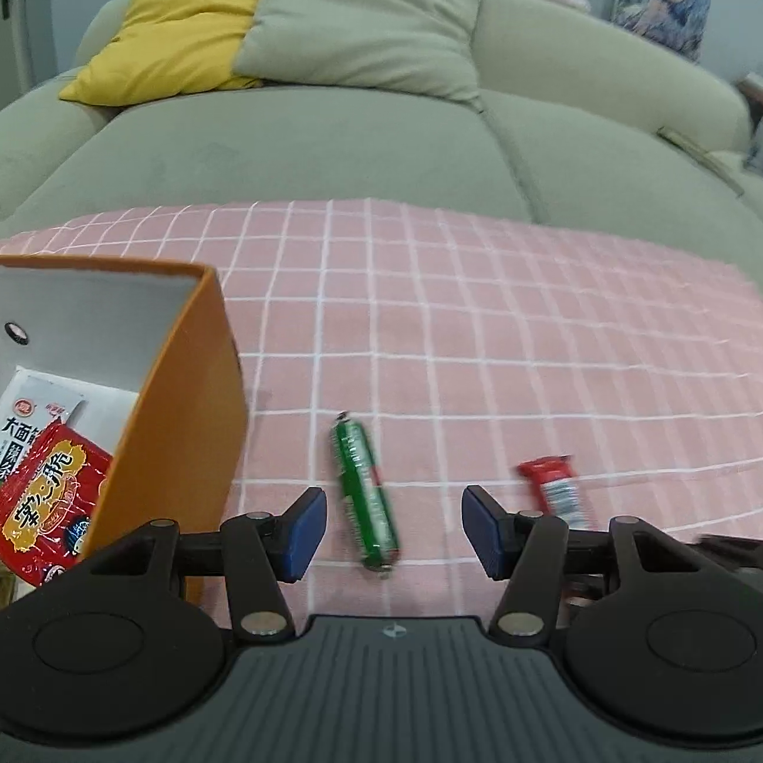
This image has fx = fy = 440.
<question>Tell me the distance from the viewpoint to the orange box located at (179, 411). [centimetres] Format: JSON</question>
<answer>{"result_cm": 15.5}</answer>
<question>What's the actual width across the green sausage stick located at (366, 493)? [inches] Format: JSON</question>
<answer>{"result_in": 0.8}</answer>
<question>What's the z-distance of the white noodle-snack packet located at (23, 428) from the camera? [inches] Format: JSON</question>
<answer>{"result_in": 8.4}</answer>
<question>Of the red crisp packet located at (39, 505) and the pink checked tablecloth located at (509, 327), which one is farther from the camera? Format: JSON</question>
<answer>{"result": "pink checked tablecloth"}</answer>
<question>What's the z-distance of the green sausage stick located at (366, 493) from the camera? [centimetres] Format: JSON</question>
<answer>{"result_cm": 22.0}</answer>
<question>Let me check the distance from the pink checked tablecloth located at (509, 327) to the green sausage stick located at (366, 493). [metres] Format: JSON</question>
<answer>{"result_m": 0.184}</answer>
